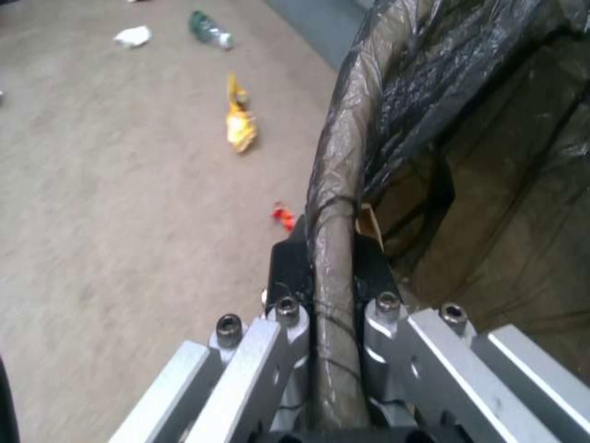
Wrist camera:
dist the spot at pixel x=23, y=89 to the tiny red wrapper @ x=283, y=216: 871 millimetres
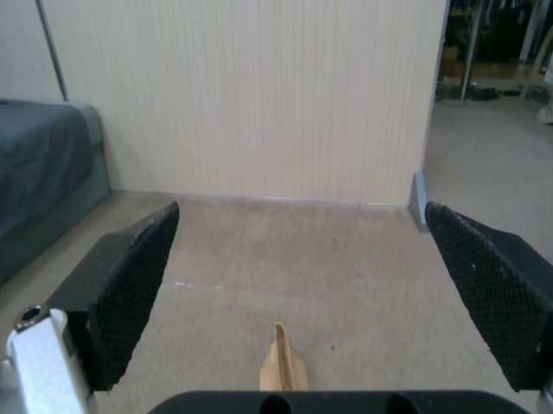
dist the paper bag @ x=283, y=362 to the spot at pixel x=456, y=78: 3266 millimetres
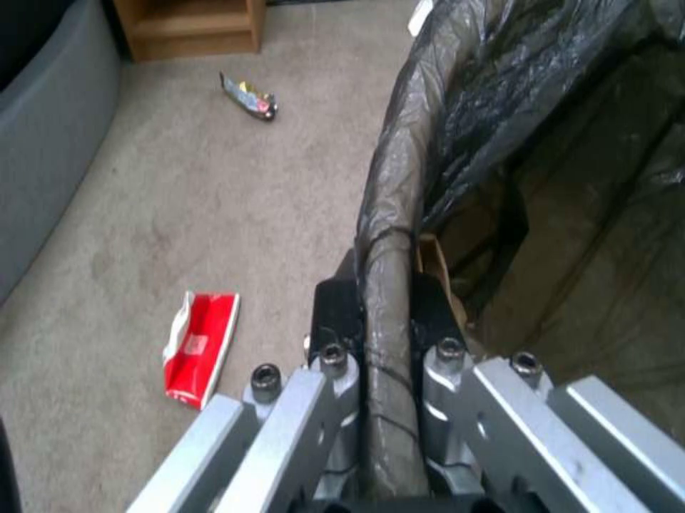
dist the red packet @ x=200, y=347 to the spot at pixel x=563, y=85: 524 millimetres
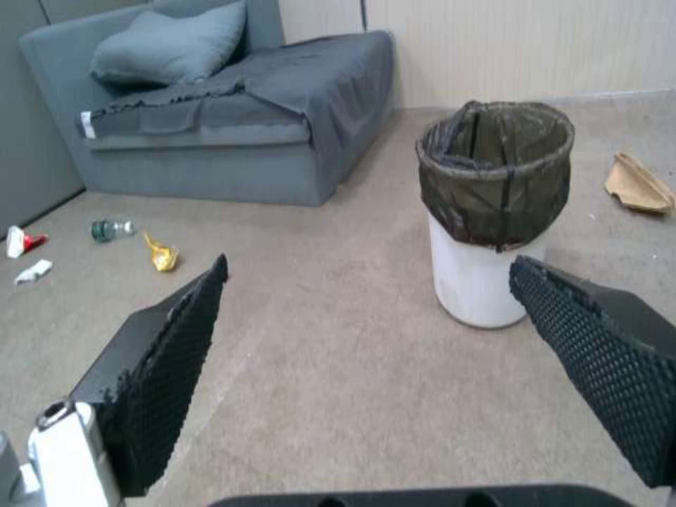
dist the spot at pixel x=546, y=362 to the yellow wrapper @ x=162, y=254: 1014 millimetres
